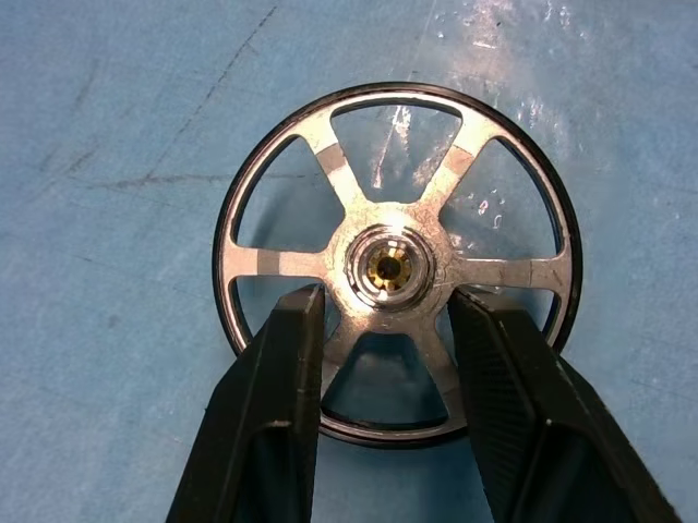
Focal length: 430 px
the point at 204,47 distance from viewpoint = 15.5 cm
the point at 21,22 depth value = 16.5 cm
the point at 441,280–the point at 21,22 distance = 18.8 cm
sensor-to-point at 658,278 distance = 12.1 cm
the point at 284,234 distance from viewpoint = 13.2 cm
distance from camera to the point at 445,27 = 14.9 cm
distance between the point at 658,278 and the point at 445,27 = 10.6 cm
the point at 193,351 vs the point at 441,280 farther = the point at 193,351
